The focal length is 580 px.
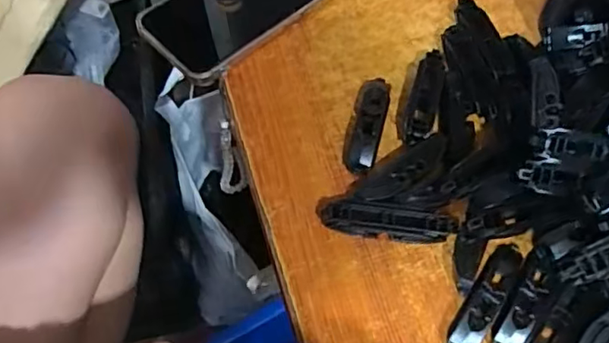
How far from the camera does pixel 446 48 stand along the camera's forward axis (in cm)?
43.3

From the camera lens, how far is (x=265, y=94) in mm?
425

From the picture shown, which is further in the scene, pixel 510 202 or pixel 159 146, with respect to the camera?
pixel 159 146

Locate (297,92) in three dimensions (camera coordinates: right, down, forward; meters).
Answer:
(-0.005, -0.058, 0.427)

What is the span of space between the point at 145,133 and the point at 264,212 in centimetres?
45.0

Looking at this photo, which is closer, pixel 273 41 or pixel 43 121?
pixel 43 121

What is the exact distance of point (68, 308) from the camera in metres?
0.369

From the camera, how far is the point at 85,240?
1.211 ft

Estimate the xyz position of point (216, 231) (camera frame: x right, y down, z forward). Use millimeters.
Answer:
(-110, 74, 727)

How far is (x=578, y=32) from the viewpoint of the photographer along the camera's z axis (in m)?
0.406

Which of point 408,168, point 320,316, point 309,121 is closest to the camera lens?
point 320,316

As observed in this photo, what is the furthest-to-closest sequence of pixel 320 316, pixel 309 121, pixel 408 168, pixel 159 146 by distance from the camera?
pixel 159 146
pixel 309 121
pixel 408 168
pixel 320 316

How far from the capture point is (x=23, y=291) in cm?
35.7

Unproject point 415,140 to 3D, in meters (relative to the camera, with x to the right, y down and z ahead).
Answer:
(0.074, -0.020, 0.386)

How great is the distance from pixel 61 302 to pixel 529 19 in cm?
40.2

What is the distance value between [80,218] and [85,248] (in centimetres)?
2.0

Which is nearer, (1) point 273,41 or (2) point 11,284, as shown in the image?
(2) point 11,284

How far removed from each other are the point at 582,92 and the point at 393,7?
16.0cm

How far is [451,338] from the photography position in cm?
32.7

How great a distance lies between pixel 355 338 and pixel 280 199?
10.2 centimetres

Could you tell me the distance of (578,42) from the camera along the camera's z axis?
0.406 metres

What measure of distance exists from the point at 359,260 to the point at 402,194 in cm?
5.0

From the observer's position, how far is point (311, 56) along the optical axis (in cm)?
44.2
